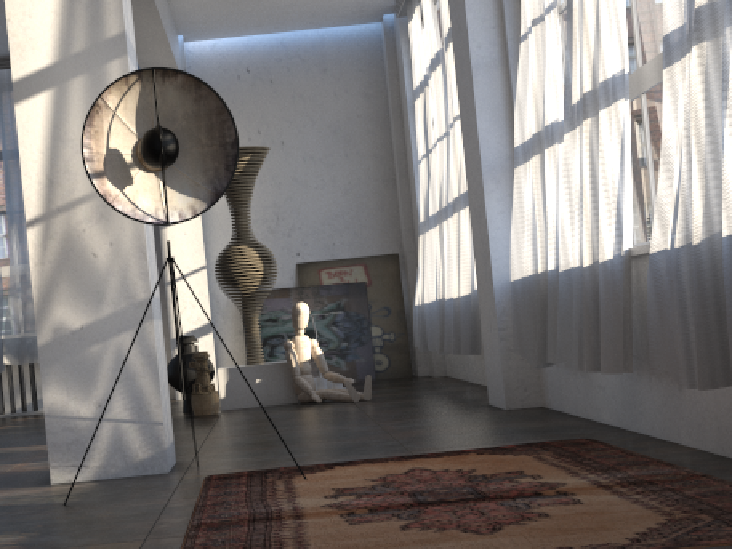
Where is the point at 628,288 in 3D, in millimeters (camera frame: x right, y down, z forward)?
(1172, 67, 6489)

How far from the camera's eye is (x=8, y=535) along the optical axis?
16.6 ft

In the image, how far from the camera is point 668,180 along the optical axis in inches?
212

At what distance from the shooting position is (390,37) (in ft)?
51.7

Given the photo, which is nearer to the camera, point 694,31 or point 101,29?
point 694,31

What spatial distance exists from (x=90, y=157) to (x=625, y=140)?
2424mm

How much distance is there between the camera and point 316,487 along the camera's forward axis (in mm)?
5678

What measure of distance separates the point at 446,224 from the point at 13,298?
5346mm

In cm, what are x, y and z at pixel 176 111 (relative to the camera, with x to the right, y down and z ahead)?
(-89, -77, 664)

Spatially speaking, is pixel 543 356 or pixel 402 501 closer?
pixel 402 501

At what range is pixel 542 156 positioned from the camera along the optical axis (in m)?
8.06

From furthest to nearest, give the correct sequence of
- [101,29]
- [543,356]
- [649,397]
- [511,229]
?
[511,229], [543,356], [101,29], [649,397]

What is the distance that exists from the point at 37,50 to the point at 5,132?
8.83 m

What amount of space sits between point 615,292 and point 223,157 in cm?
188

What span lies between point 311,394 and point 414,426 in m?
3.65

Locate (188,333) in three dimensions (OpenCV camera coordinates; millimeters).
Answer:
(-1954, 651, 15465)

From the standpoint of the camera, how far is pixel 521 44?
862 cm

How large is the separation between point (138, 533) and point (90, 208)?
8.40 feet

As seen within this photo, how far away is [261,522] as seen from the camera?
4777mm

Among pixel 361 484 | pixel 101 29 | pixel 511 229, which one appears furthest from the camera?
pixel 511 229

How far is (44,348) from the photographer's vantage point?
6938 millimetres

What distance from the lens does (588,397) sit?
25.6ft

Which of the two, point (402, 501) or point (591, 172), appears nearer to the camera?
point (402, 501)
